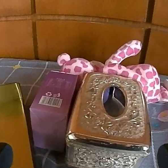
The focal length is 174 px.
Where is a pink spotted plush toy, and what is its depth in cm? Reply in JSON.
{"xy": [114, 71], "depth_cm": 35.5}
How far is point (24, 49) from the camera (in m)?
0.625
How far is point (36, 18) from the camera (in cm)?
54.8
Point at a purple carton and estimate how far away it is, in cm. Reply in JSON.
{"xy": [54, 110], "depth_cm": 25.9}
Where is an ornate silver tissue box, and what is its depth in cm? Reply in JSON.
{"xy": [109, 125], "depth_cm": 23.3}
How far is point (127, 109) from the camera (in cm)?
25.9
